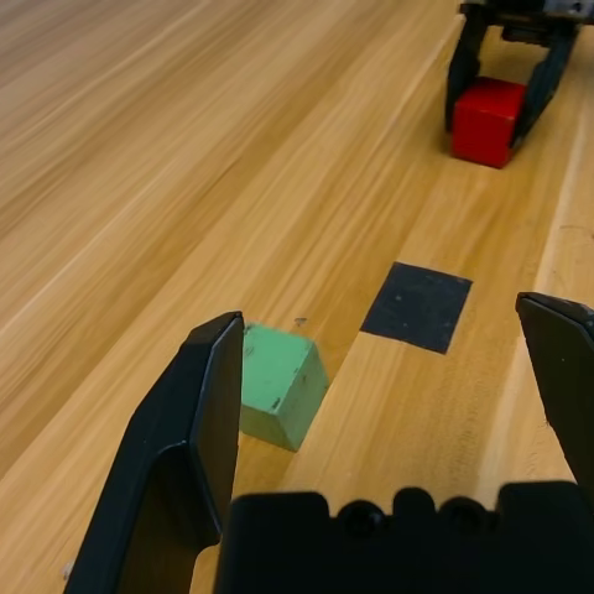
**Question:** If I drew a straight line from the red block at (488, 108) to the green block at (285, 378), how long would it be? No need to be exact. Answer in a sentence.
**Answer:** The segment joining the red block at (488, 108) and the green block at (285, 378) has a length of 22 centimetres.

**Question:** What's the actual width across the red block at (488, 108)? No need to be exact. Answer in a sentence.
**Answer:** The estimated width of the red block at (488, 108) is 4 centimetres.

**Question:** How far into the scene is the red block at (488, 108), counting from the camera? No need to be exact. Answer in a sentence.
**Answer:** Along the camera's viewing axis, the red block at (488, 108) is 31 centimetres out.

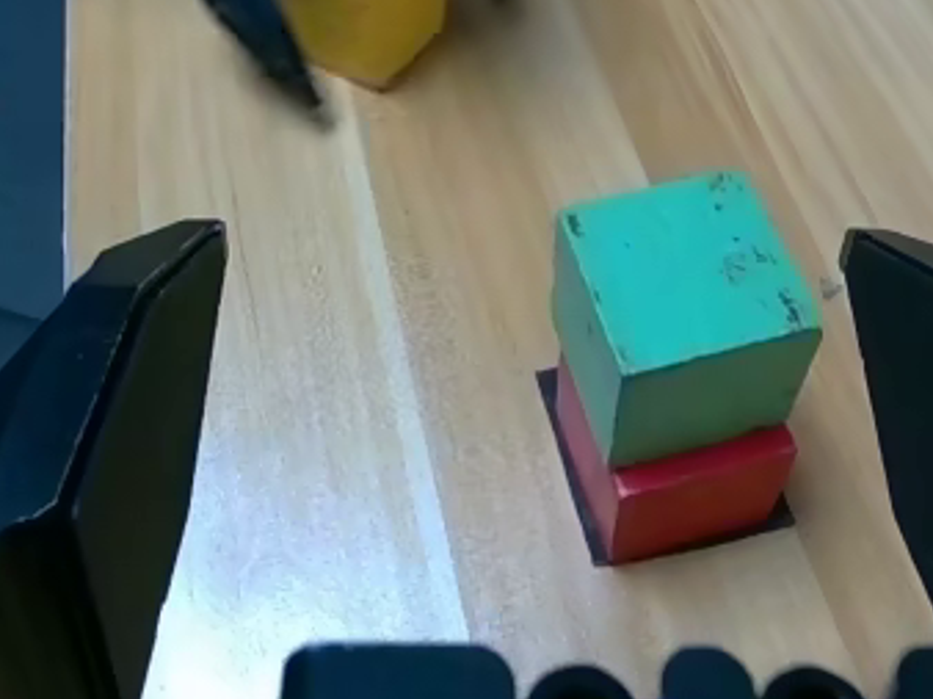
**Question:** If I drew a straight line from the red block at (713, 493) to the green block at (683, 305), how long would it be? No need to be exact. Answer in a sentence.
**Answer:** The segment joining the red block at (713, 493) and the green block at (683, 305) has a length of 5 centimetres.

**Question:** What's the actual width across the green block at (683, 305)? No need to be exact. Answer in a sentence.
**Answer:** The estimated width of the green block at (683, 305) is 5 centimetres.

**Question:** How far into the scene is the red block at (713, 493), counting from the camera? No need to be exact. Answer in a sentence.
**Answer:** Along the camera's viewing axis, the red block at (713, 493) is 23 centimetres out.

